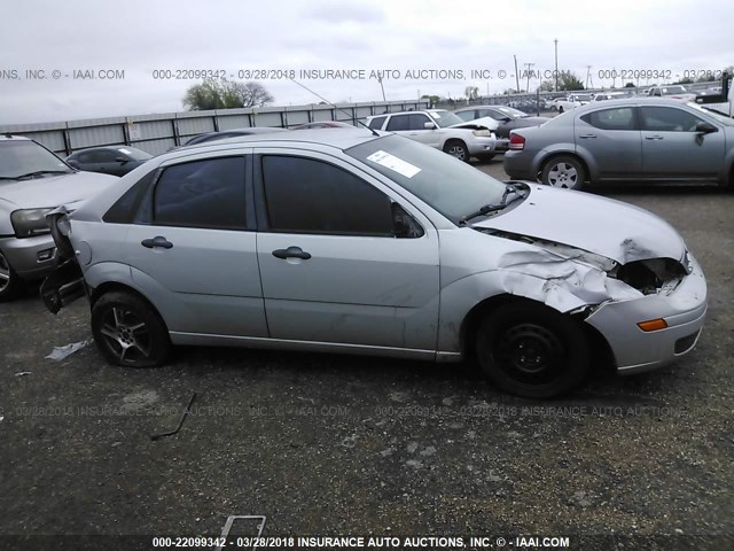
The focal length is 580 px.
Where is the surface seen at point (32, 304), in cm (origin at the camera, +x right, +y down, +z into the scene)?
(-338, 30, 590)

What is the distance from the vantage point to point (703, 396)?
3.25 m

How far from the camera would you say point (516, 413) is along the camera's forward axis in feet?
10.6

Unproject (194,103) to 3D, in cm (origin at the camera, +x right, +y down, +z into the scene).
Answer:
(-1410, -1400, 4762)

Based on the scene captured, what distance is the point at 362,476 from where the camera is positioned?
2842 mm

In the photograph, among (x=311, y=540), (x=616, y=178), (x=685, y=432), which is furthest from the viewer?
(x=616, y=178)

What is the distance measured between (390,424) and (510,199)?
5.78ft

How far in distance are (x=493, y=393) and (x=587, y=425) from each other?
1.86 ft

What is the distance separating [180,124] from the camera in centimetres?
2369

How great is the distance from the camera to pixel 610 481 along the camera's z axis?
266 cm

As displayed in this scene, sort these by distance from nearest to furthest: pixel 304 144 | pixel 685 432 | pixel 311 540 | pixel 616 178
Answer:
1. pixel 311 540
2. pixel 685 432
3. pixel 304 144
4. pixel 616 178

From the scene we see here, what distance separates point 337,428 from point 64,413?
181cm

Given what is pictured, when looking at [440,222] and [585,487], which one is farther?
[440,222]

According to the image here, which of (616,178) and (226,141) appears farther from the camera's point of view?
(616,178)

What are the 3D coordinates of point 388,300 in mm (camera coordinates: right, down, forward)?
(123, 143, 3389)

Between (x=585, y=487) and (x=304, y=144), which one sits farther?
(x=304, y=144)

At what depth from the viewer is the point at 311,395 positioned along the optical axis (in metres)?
3.62

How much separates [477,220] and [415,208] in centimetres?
39

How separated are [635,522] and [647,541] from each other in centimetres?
10

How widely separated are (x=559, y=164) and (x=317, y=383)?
268 inches

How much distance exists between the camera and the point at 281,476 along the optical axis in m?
2.89

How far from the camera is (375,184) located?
3461 millimetres

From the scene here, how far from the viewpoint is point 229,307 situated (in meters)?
3.76
